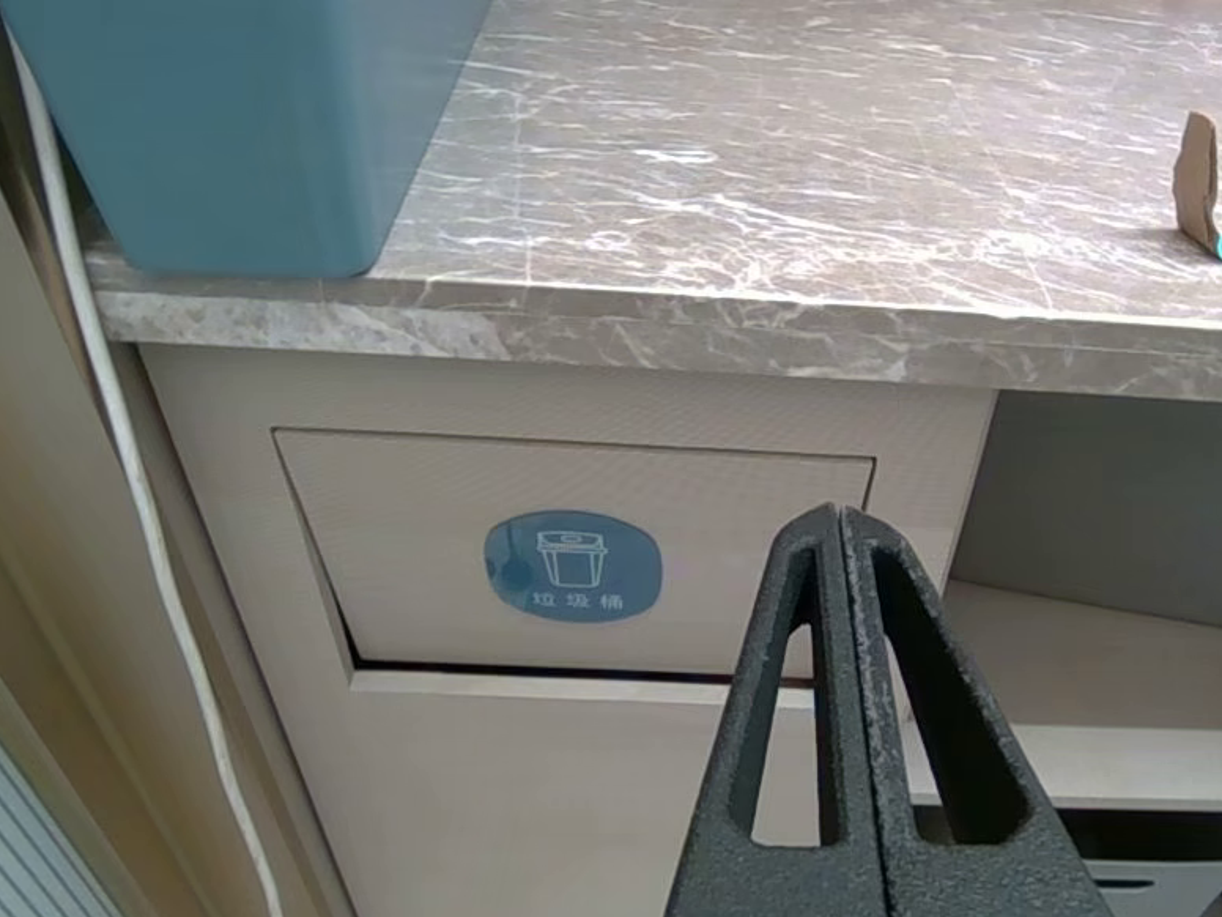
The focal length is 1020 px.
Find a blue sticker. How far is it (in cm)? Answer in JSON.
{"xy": [570, 561], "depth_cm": 59.3}
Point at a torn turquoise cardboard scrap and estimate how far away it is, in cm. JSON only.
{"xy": [1194, 183], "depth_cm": 46.7}
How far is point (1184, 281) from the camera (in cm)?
46.2
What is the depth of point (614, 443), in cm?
51.5
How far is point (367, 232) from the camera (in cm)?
39.8
